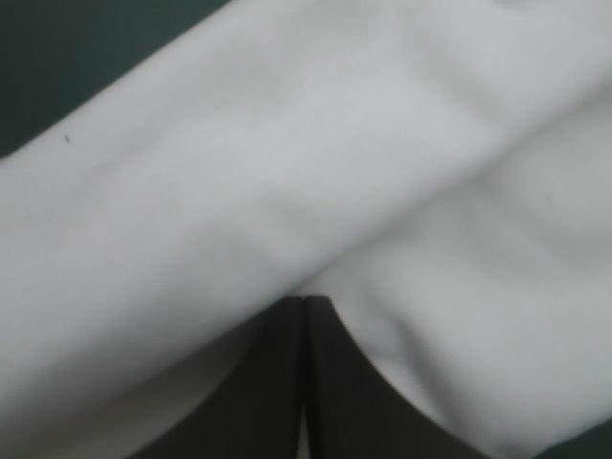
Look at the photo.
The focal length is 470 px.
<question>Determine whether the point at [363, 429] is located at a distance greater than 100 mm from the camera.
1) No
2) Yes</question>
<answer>1)</answer>
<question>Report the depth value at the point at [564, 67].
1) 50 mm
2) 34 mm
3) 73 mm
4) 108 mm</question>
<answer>4)</answer>
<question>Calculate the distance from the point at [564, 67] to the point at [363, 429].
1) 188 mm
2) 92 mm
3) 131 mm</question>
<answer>2)</answer>
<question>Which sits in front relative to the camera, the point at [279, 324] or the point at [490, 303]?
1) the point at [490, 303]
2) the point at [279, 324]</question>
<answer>2)</answer>
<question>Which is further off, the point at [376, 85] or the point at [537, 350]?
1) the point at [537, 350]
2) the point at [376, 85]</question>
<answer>1)</answer>
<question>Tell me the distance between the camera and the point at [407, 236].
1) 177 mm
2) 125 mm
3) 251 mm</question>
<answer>2)</answer>
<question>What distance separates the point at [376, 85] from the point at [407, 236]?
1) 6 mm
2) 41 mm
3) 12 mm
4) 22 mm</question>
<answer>2)</answer>
